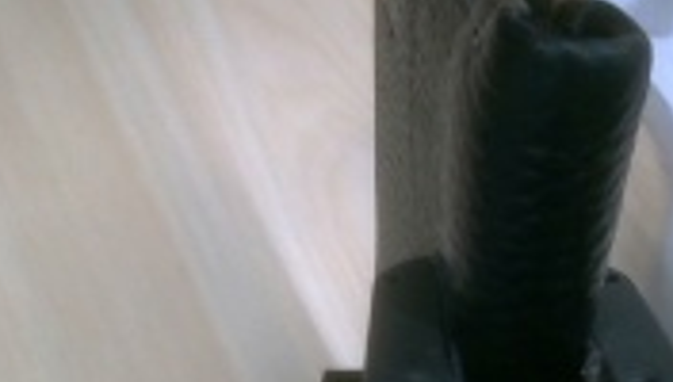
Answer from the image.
Input: The spot at (384,334) and the spot at (223,200): which is further from the camera?
Output: The spot at (223,200).
Input: Looking at this photo, what's the depth of the spot at (28,208)? Report lengths in cm.
Output: 27.8 cm.
Input: Which lies at the greater depth: the spot at (395,70) or the spot at (51,78)?
Output: The spot at (51,78).
Input: Range to the spot at (288,380)? Report lengths in cm.
Output: 25.4 cm.
Input: What distance separates the spot at (315,261) from the camera? Report lengths in cm.
Output: 27.4 cm.
